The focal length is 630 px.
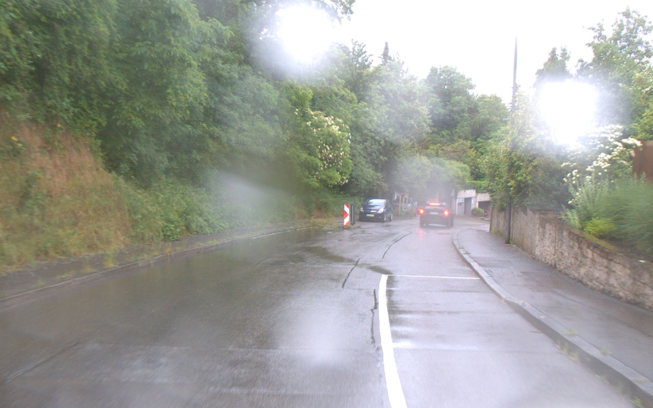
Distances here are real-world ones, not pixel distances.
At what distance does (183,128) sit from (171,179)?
189 cm

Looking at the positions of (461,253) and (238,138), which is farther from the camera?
(238,138)

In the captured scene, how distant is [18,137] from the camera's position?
13392 millimetres

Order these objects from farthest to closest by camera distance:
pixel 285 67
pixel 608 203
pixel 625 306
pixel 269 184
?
pixel 285 67
pixel 269 184
pixel 608 203
pixel 625 306

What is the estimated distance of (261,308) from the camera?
893 centimetres

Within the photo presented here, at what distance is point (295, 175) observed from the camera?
1273 inches

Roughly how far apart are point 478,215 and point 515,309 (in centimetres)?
7178

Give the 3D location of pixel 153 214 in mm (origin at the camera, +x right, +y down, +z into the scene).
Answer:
(-4864, 286, 17780)

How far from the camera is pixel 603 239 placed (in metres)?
10.9

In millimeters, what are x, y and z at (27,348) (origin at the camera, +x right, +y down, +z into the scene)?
(-5944, 2732, 12569)

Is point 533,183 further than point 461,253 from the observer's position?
No

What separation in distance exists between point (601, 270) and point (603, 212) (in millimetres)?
1030

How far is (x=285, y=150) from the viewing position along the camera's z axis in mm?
31628

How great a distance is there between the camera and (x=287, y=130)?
1312 inches

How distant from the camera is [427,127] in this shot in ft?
247

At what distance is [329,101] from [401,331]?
3442 cm

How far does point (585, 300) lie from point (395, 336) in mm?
3693

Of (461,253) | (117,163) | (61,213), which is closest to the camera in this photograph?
(61,213)

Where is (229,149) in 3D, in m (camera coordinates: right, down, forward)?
(-4.27, -2.29, 27.78)

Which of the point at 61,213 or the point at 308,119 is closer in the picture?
the point at 61,213

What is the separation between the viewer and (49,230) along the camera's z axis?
12.9 m

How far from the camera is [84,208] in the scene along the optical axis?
14.9 m

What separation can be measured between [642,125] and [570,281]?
4.83 meters
